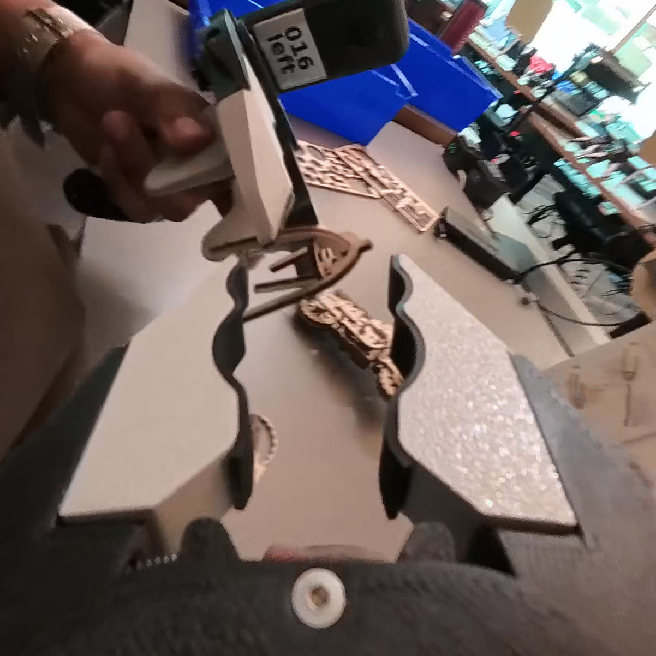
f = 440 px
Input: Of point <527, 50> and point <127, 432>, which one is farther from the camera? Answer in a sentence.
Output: Of the pair point <127, 432> and point <527, 50>, the one farther out is point <527, 50>.
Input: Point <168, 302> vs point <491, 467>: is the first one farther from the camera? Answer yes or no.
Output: yes
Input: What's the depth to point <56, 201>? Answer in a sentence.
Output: The range from the camera to point <56, 201> is 29.1 cm.
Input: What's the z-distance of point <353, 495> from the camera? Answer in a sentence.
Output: The range from the camera to point <353, 495> is 28.4 cm.
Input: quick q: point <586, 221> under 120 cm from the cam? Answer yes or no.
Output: no
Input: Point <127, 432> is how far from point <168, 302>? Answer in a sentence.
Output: Point <168, 302> and point <127, 432> sit about 23.4 cm from each other.
